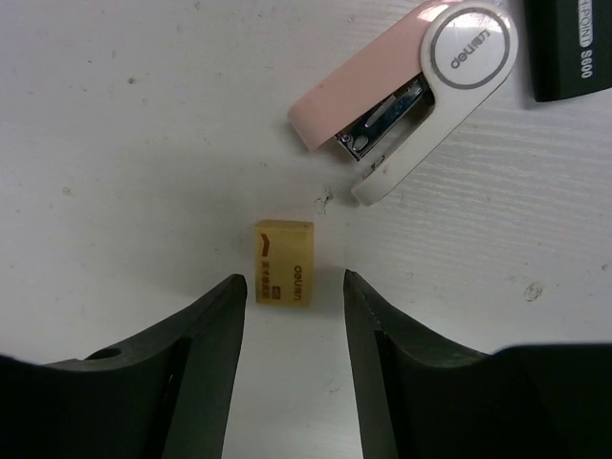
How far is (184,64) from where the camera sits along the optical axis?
14.0cm

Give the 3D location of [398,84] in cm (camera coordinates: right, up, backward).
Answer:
(2.7, 4.4, -11.1)

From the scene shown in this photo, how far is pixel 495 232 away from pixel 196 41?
133 mm

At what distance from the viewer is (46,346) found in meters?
0.188

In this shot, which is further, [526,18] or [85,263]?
[85,263]

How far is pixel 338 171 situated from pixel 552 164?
7.6 centimetres

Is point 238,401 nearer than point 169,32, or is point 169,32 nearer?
point 169,32

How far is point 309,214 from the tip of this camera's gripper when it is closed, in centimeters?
2.7

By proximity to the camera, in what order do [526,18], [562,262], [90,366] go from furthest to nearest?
[562,262]
[526,18]
[90,366]

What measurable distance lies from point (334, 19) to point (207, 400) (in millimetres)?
125

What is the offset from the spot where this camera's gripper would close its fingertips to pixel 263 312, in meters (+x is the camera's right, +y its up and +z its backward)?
(-0.014, -0.016, -0.017)

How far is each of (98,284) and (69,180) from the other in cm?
4.8

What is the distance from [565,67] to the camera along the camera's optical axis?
115 mm

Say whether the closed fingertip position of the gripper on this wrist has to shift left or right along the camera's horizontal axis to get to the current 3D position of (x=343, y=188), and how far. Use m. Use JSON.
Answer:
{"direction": "right", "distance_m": 0.019}

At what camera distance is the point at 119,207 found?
0.525ft

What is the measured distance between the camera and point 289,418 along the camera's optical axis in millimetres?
181

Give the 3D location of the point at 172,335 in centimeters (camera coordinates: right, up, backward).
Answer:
(-3.1, -2.3, -8.5)

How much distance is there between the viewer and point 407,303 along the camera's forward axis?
0.513 feet

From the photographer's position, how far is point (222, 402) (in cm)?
10.9

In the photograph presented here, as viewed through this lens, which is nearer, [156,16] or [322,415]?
[156,16]

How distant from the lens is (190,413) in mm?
81

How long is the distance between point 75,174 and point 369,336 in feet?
0.463

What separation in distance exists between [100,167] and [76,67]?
1.53 inches

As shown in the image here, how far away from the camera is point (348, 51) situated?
13.2 centimetres

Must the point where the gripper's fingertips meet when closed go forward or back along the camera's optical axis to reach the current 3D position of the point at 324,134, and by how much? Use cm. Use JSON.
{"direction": "back", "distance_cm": 3.0}

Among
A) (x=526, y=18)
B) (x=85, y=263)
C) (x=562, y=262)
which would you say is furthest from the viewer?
(x=85, y=263)

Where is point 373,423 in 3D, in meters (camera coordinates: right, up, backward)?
(0.015, -0.044, -0.087)
